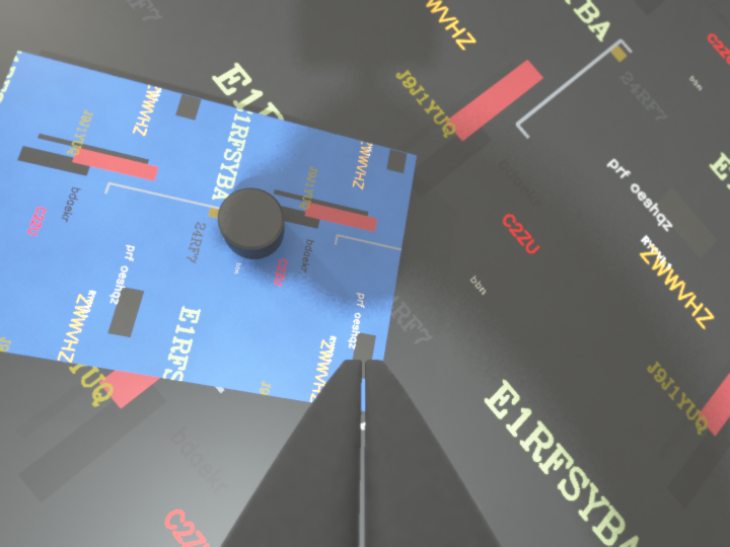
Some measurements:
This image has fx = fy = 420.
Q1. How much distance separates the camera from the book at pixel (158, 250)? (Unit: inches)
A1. 8.5

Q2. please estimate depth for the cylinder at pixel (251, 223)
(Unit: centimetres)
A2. 20.4

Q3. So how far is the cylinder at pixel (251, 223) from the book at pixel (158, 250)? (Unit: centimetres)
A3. 5.5

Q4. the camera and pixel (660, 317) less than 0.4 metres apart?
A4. yes

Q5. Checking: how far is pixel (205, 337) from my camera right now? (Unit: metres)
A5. 0.213

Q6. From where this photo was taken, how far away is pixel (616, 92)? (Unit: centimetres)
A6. 31.9

